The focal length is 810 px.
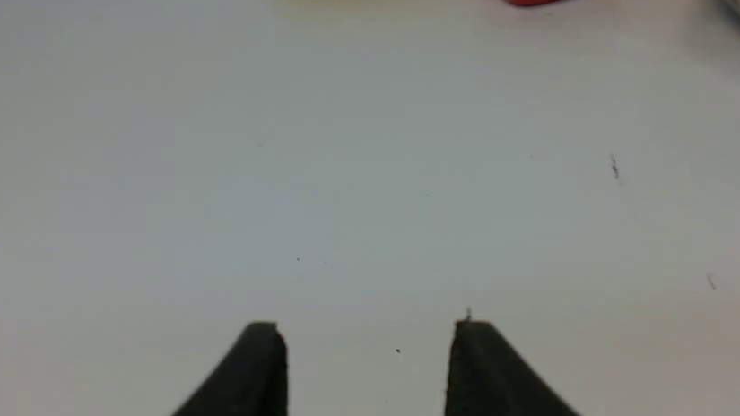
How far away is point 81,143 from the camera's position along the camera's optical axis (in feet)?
1.325

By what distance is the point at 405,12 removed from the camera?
473 millimetres

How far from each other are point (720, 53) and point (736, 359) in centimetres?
19.2

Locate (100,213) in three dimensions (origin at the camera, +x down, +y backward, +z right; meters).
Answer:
(0.003, -0.362, -0.121)

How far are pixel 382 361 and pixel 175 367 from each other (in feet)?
0.249

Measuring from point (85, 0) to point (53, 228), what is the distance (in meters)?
0.220

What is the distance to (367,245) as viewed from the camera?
33.4 centimetres

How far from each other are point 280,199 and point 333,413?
0.113 meters

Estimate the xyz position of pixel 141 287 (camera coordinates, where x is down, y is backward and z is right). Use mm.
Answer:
(32, -328, -93)

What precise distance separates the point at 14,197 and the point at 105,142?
0.167 ft

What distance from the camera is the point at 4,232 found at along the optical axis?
0.359 metres

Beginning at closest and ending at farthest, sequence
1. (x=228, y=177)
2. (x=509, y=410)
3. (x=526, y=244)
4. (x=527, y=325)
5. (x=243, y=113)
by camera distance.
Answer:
(x=509, y=410), (x=527, y=325), (x=526, y=244), (x=228, y=177), (x=243, y=113)

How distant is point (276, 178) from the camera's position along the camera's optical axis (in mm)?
370

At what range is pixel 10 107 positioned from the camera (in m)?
0.433

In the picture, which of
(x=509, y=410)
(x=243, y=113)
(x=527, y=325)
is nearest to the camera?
(x=509, y=410)

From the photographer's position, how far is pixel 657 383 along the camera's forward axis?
0.906ft

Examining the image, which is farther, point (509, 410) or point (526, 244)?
point (526, 244)

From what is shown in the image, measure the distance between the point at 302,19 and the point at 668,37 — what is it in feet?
0.669

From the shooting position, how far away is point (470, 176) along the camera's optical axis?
361mm

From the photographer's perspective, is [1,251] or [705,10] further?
[705,10]

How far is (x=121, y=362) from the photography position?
11.83 inches

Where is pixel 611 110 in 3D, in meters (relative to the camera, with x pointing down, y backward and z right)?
(-0.046, -0.387, 0.114)

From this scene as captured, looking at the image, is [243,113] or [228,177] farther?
[243,113]
